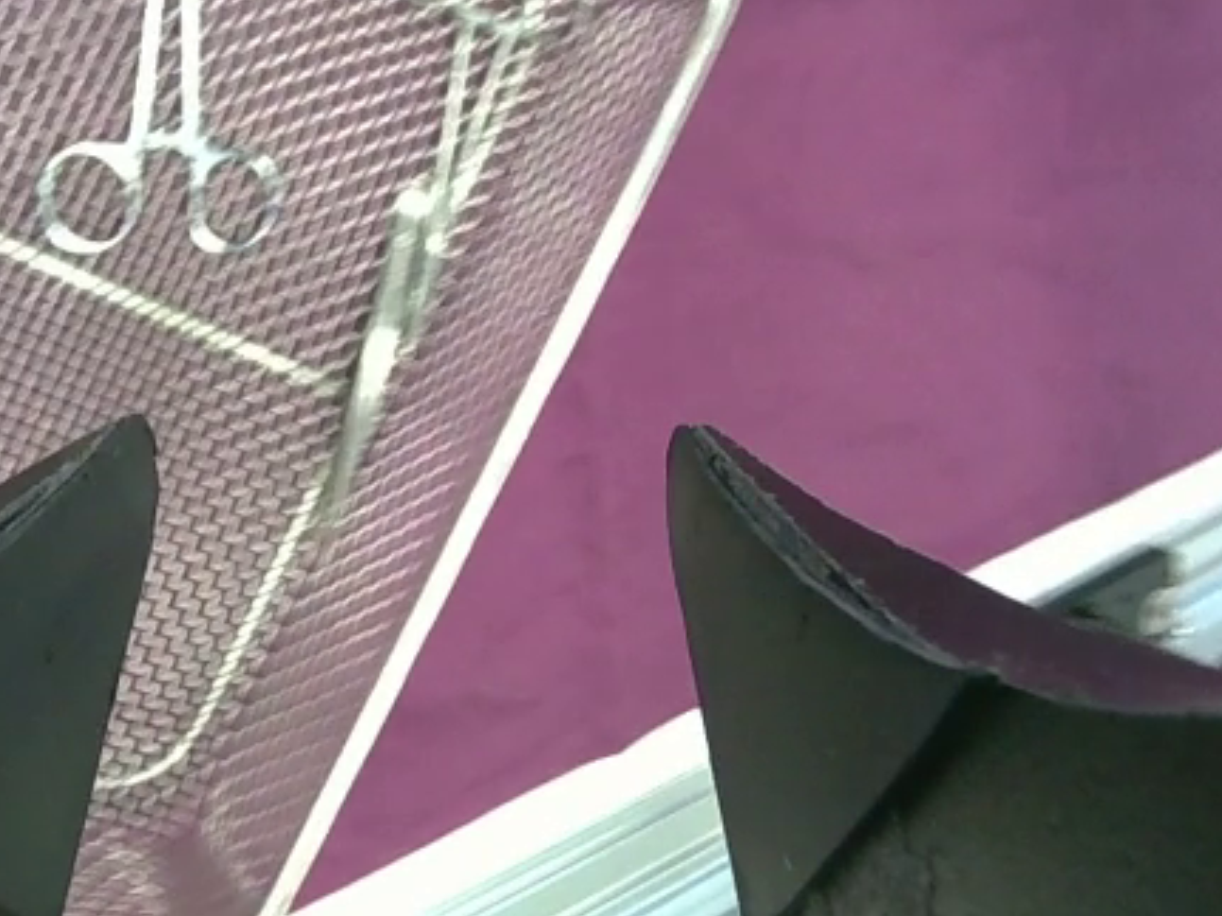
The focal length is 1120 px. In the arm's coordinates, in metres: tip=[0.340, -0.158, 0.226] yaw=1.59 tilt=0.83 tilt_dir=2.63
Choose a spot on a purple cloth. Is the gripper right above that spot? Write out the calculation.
Purple cloth: at (985, 248)
Where the gripper would land: (110, 255)
Offset right in the picture ≈ 0.393 m
Offset up in the picture ≈ -0.022 m
Picture right, in the arm's axes = (cos(yaw), sin(yaw)) = (cos(1.59), sin(1.59)) = (-0.019, 1.000)
Picture up, in the arm's axes = (-sin(yaw), cos(yaw)) = (-1.000, -0.019)
Move = offset right * picture right + offset up * picture up = 0.393 * (-0.019, 1.000) + (-0.022) * (-1.000, -0.019) = (0.015, 0.393) m
New position = tip + move = (0.340, -0.158) + (0.015, 0.393) = (0.355, 0.235) m
Distance to move = sqrt(0.015^2 + 0.393^2) = 0.393 m
Lined up (within 0.02 m)? 0.393 >= 0.02, so no
